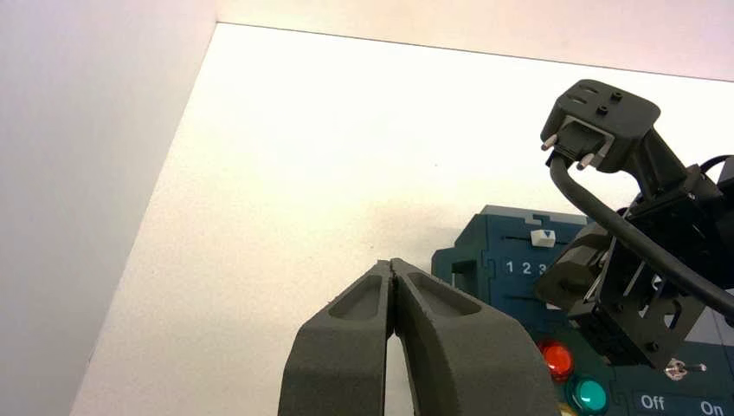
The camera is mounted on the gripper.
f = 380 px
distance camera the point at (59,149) 0.311 meters.
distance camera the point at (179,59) 0.480 meters.
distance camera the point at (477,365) 0.070 meters.
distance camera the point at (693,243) 0.200 meters.
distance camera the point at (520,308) 0.321 meters.
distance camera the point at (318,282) 0.410 meters.
